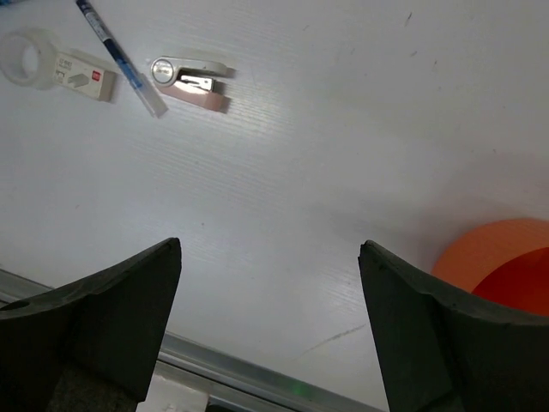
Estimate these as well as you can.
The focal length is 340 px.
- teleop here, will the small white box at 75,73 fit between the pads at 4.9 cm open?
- yep
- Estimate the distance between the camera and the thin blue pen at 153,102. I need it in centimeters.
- Depth: 33.0 cm.
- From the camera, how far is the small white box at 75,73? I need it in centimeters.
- Close to 32.3 cm.
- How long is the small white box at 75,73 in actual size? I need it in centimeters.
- I'd guess 5.8 cm.
